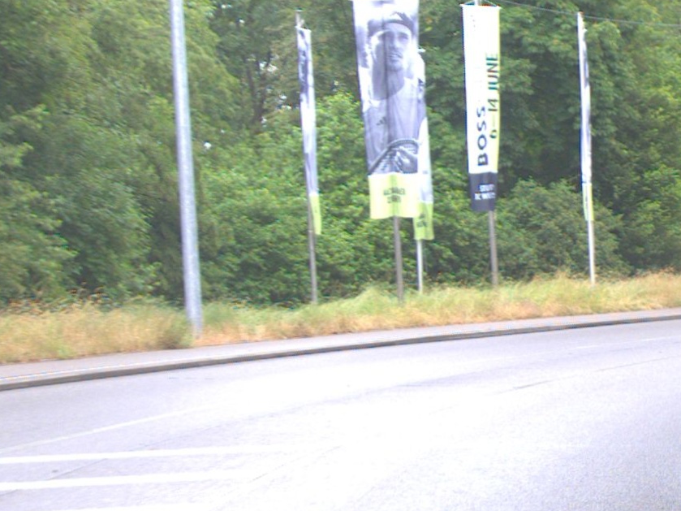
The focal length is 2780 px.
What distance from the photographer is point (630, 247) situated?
77.8 m

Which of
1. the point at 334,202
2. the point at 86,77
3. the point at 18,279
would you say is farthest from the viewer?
the point at 334,202

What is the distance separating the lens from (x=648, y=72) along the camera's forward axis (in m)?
79.5

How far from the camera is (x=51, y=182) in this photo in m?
51.6

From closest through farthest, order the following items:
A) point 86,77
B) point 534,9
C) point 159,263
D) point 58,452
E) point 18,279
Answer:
point 58,452 → point 18,279 → point 86,77 → point 159,263 → point 534,9

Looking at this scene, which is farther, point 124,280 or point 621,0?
point 621,0

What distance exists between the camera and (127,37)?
62.6 metres

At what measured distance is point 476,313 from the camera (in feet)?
208

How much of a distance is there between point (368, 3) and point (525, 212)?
7.95 metres

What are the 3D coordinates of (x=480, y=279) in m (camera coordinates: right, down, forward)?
(3.73, 0.64, 74.39)

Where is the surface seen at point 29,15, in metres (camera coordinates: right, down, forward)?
(-5.82, -4.45, 52.34)

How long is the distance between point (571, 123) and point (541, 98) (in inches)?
83.4

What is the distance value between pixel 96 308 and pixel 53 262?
5.77 metres

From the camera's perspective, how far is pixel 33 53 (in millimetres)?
57660

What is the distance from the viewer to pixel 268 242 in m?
68.4

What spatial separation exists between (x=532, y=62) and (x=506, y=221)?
16.4ft

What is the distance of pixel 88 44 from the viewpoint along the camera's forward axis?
5526 centimetres

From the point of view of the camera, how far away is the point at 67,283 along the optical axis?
53.7 metres

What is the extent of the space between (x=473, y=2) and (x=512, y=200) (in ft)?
34.6

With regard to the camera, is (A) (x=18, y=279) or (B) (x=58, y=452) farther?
(A) (x=18, y=279)

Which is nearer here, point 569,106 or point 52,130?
point 52,130

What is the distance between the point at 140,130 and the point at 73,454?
35.2m

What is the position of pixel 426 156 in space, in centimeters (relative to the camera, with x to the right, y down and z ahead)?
(198, -227, 6403)
